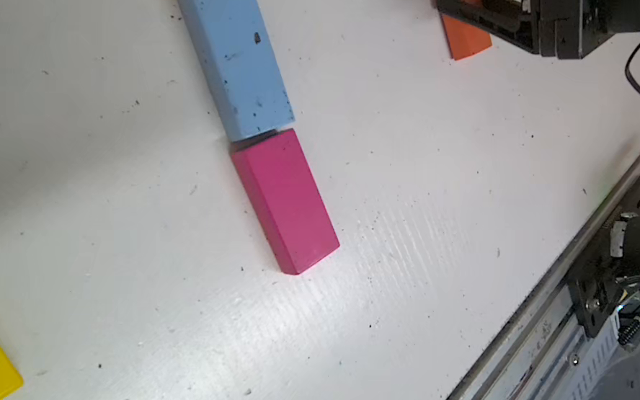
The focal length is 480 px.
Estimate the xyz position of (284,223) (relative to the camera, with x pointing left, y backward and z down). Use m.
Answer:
(0.014, -0.231, 0.011)

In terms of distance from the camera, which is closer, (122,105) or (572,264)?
(122,105)

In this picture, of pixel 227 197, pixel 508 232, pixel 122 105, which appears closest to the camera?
pixel 122 105

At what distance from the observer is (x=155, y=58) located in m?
0.217

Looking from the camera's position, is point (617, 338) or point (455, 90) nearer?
point (455, 90)

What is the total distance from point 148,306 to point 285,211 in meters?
0.067

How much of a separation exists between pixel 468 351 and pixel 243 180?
19.3cm

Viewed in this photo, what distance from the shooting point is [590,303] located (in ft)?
1.269

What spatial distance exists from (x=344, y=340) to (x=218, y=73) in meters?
0.141

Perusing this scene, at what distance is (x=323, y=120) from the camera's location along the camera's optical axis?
26.0cm

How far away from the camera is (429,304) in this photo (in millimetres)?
299

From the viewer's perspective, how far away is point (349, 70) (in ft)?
0.887

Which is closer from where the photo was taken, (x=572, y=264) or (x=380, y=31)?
(x=380, y=31)

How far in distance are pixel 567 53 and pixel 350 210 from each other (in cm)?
14.2

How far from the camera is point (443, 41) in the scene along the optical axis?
31.1 cm

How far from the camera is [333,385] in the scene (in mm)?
259

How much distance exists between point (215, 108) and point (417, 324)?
0.166 m

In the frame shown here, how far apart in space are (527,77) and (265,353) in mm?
277

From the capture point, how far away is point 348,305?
0.265 metres

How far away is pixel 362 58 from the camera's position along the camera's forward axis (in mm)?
275

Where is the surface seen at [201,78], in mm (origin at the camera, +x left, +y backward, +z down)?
(49, -227, -50)

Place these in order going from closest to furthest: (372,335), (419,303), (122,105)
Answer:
(122,105), (372,335), (419,303)

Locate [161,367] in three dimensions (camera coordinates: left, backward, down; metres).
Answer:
(0.063, -0.214, 0.066)
